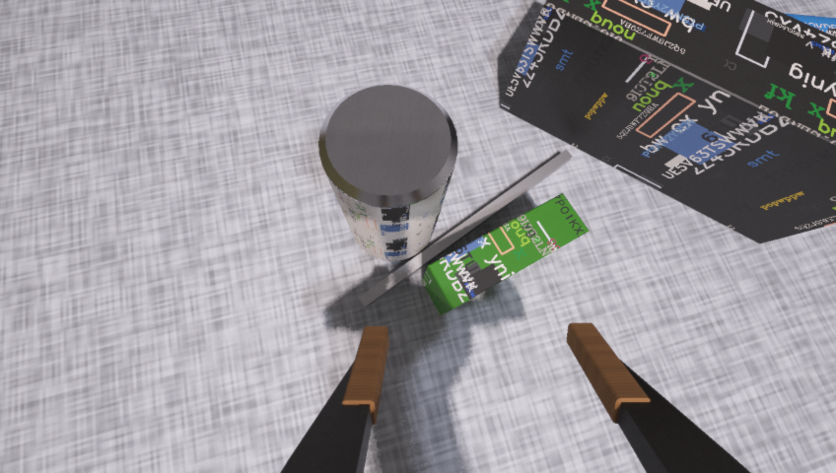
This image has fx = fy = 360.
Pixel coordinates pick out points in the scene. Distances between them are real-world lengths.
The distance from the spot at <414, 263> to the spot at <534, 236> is 88 mm.
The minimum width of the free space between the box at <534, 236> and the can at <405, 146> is 20 mm.
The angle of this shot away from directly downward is 16 deg.
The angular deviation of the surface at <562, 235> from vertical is 90 deg.
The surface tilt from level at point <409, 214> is 90 deg.
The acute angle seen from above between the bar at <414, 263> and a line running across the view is 37 deg.
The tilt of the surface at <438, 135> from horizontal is 0 deg.
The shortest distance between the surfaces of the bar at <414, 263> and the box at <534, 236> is 9 mm.
